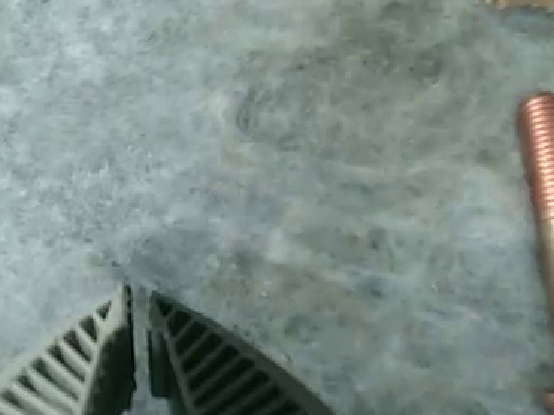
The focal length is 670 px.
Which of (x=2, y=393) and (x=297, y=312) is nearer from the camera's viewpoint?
(x=2, y=393)

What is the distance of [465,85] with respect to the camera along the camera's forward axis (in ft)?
0.473

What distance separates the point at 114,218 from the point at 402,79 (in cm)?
6.6

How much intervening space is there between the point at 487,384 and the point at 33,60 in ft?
0.362

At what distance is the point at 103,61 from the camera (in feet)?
0.447

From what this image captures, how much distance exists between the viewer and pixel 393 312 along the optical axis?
5.27 inches

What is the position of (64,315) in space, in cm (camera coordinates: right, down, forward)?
(-4.1, 2.1, 12.6)

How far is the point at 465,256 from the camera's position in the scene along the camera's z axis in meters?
0.137

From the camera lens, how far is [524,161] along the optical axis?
0.142 meters

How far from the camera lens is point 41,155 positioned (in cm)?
13.2

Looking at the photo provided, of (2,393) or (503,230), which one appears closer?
(2,393)

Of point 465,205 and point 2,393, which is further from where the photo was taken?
point 465,205

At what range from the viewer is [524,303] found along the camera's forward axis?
0.136m

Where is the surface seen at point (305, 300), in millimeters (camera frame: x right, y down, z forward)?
(5, 18, 131)

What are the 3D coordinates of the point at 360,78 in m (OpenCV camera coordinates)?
(0.017, -0.027, 0.142)

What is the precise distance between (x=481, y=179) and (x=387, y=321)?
0.035 m

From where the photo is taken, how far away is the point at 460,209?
0.139 m

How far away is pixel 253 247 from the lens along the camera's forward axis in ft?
0.432

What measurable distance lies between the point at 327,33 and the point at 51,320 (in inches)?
3.19

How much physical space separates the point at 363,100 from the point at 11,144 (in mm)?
72
